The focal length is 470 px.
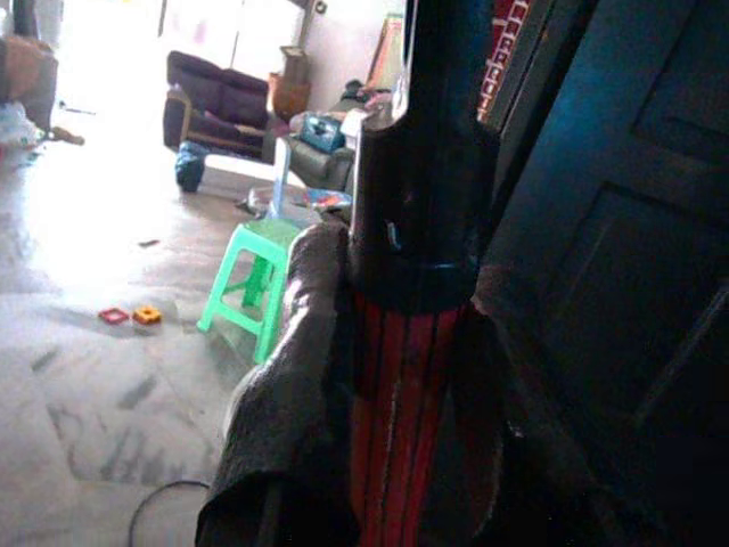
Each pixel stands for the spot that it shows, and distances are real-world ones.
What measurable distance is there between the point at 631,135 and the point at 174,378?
1289 mm

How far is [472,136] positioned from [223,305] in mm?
1587

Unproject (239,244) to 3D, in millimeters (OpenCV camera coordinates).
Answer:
(-425, -89, 1533)

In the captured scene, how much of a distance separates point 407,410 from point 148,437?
127.0 cm

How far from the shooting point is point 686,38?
0.648 m

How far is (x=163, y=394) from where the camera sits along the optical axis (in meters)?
1.301

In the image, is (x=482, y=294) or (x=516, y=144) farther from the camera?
(x=516, y=144)

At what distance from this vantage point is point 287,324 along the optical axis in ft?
0.247

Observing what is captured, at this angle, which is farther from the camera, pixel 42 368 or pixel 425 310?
pixel 42 368

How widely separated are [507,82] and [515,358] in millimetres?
682

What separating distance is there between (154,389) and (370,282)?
55.50 inches

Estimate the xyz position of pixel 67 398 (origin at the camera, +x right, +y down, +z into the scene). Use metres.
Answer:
(-0.773, 0.326, 1.187)

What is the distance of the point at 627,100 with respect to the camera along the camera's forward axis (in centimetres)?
68.0

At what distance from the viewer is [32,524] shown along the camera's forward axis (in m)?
0.897

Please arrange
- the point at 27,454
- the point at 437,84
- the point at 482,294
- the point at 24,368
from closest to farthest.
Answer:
1. the point at 437,84
2. the point at 482,294
3. the point at 27,454
4. the point at 24,368

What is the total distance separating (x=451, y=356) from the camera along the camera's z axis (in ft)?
0.284

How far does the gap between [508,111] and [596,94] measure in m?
0.131

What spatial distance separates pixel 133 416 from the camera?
1.201 meters

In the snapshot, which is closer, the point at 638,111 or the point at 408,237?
the point at 408,237

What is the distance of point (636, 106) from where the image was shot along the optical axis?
680mm

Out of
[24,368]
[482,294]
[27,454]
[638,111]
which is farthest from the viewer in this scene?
[24,368]

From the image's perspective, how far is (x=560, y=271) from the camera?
0.757 m

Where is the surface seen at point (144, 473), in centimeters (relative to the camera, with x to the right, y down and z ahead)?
(-51.9, 46.7, 106.7)
